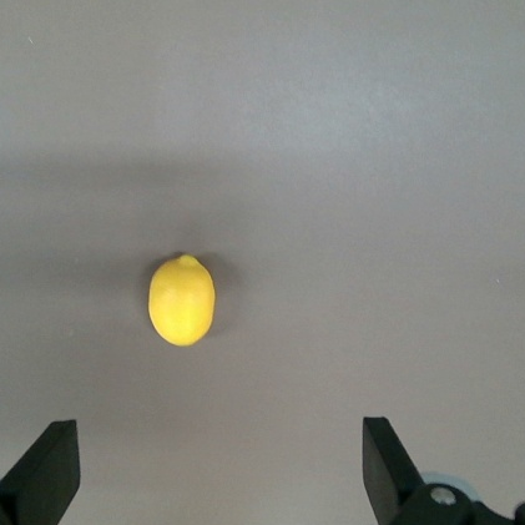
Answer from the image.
[request] Find the left/right offset of the lemon at pixel x=181, y=302 relative to the tips of the gripper.
[reply] Left by 5.4 cm.
[request] If the hand keeps moving straight where it points, how far until the fingertips are level with the lemon at pixel x=181, y=302?
[reply] 29.5 cm.
